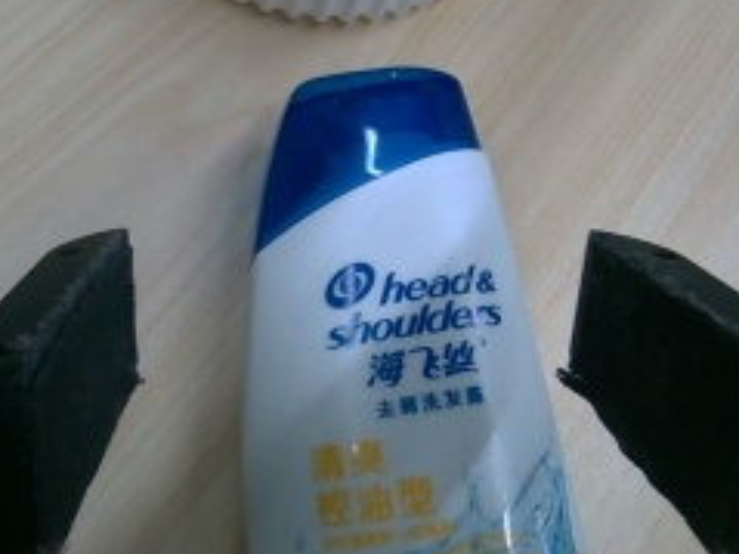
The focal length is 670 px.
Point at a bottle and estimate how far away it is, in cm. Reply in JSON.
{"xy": [409, 490], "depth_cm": 11.1}
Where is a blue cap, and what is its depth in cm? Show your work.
Location: (375, 119)
Endpoints: (269, 172), (457, 84)
Size in pixels = sqrt((457 - 269)**2 + (172 - 84)**2) = 208 px
Actual size ~ 4.5 cm
Depth = focal length * actual size / size in pixels = 670 * 4.5 / 208 = 14.5 cm
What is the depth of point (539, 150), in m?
0.18
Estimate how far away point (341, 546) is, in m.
0.11
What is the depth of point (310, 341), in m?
0.12
